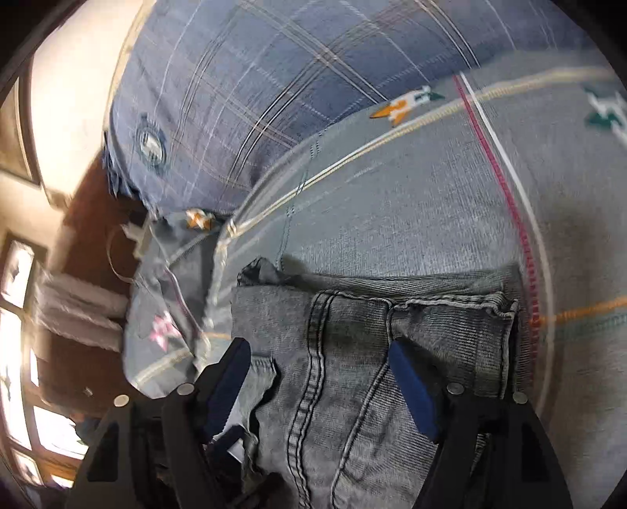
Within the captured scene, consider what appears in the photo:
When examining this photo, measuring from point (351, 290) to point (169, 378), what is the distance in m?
0.45

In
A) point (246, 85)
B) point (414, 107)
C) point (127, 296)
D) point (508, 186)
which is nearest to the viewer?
point (508, 186)

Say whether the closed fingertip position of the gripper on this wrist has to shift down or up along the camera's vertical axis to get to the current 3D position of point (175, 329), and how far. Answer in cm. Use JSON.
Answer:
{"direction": "down", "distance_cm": 8.2}

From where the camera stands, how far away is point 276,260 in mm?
294

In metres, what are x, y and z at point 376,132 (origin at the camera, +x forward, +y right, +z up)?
(0.238, 0.070, 0.160)

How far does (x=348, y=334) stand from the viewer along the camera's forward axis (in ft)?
0.45

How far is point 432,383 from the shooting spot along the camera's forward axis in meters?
0.07

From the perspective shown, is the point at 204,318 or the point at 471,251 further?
the point at 204,318

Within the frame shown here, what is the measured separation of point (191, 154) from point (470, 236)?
1.563 feet

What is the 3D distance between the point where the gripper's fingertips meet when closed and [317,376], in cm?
3.1

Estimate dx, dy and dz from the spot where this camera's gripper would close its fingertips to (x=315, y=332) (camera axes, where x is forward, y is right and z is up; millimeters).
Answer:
(18, -1, -2)

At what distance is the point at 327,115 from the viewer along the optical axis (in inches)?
12.25

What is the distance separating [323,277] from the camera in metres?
0.21

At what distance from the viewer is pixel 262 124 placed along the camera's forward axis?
0.33m

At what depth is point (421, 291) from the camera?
5.71 inches

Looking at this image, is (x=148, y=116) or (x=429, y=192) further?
(x=148, y=116)

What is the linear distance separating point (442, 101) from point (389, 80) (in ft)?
0.33

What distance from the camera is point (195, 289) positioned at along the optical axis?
18.03 inches

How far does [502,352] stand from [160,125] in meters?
0.57

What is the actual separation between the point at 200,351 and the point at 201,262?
0.626 ft

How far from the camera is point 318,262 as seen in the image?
0.23 meters

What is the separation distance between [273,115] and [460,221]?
32.4cm

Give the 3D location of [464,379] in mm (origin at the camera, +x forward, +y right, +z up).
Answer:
(87, 68, -49)

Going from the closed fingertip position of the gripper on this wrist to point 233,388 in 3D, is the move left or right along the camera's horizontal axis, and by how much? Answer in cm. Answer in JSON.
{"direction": "left", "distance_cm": 3.5}

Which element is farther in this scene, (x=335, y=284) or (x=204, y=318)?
(x=204, y=318)

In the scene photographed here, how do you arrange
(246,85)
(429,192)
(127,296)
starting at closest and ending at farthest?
1. (429,192)
2. (246,85)
3. (127,296)

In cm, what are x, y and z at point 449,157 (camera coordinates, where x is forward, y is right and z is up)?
(15.8, 10.9, 9.3)
